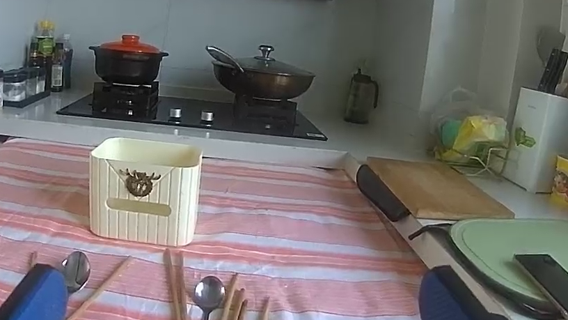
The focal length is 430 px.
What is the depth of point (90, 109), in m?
1.183
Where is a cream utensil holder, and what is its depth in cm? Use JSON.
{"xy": [142, 184], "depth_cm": 59.3}
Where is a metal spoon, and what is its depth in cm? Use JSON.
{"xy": [211, 291], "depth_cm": 49.2}
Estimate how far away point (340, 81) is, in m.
1.615
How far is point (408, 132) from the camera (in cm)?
120.3
